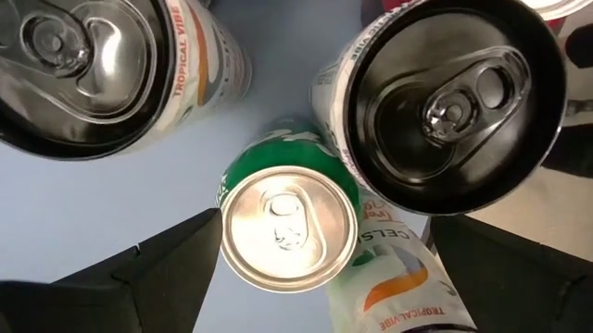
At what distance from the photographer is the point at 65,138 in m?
0.08

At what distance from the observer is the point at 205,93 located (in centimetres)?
9.7

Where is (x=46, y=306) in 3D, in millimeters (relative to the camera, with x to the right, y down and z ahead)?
(-35, 19, 41)

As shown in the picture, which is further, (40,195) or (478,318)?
(40,195)

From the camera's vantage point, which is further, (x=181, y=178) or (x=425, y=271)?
(x=181, y=178)

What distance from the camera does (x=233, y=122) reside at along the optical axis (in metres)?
0.23

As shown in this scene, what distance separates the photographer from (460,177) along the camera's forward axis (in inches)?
3.31

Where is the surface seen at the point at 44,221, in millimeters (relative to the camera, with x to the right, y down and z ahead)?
(-220, 45, 256)

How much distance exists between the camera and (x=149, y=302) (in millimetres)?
64

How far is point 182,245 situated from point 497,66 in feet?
0.30

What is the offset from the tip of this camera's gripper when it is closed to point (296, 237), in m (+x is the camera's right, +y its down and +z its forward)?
(-0.011, 0.007, 0.003)

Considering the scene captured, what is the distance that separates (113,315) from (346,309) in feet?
0.30

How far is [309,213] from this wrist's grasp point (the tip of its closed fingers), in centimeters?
0.7

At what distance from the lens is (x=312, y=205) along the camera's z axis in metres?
0.11

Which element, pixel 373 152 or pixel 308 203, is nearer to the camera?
pixel 373 152

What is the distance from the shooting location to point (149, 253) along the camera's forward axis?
0.230ft

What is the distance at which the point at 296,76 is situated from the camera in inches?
8.67

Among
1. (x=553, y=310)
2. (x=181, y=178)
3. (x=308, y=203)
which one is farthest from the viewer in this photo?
(x=181, y=178)

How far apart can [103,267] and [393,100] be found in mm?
78

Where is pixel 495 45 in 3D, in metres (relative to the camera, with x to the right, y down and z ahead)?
(0.048, -0.030, 0.073)

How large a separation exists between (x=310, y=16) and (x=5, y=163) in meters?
0.27

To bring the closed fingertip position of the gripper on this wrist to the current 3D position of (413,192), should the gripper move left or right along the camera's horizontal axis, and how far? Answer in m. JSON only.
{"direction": "right", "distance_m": 0.022}

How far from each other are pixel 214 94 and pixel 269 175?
0.122 ft

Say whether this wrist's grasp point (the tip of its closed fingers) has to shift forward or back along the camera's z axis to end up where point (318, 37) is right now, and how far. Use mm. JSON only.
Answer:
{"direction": "forward", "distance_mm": 103}

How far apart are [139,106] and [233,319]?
0.892 feet

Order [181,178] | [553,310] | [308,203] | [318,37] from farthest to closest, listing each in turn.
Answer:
[181,178], [318,37], [308,203], [553,310]

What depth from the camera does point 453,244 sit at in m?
0.09
